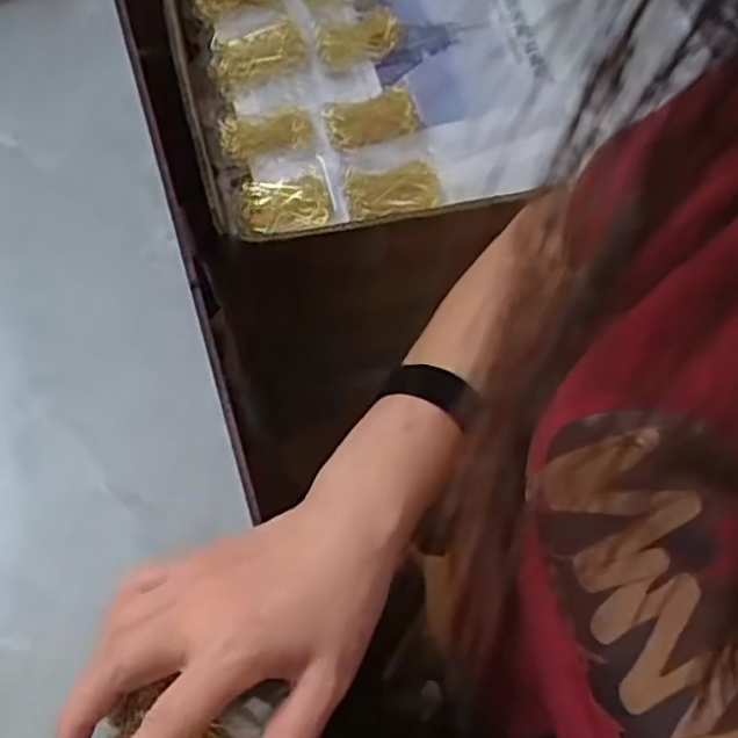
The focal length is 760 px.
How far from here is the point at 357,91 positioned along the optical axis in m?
0.642

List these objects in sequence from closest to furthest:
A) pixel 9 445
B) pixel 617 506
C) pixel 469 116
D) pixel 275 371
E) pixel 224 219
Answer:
1. pixel 617 506
2. pixel 9 445
3. pixel 224 219
4. pixel 469 116
5. pixel 275 371

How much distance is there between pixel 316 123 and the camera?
0.610m

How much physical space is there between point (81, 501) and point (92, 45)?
31.2 centimetres

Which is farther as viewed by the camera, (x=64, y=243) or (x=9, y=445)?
(x=64, y=243)

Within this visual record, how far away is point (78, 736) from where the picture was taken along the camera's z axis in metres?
0.309

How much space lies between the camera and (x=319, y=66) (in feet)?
2.135

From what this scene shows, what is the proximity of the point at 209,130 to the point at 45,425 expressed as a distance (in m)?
0.365

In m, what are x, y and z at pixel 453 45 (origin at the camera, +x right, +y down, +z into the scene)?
(0.073, -0.279, 0.658)

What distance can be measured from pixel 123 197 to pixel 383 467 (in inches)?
9.81

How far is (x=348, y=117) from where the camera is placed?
0.605 meters

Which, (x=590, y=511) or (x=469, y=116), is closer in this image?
(x=590, y=511)

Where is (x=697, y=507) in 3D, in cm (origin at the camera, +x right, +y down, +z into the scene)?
(11.8, 5.0, 27.4)

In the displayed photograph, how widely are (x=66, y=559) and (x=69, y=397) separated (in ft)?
0.282

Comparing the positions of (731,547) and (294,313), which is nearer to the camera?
(731,547)

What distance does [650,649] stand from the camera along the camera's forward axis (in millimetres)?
290

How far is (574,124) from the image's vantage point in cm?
61.4

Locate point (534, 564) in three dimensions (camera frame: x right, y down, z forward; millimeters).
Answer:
(77, 91, 354)

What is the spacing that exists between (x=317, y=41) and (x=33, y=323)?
1.199ft

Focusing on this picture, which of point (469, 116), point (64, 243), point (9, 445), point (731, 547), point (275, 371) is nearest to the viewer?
point (731, 547)

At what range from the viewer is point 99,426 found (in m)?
0.401

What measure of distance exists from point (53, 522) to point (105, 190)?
0.685ft

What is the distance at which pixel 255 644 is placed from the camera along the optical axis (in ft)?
0.992
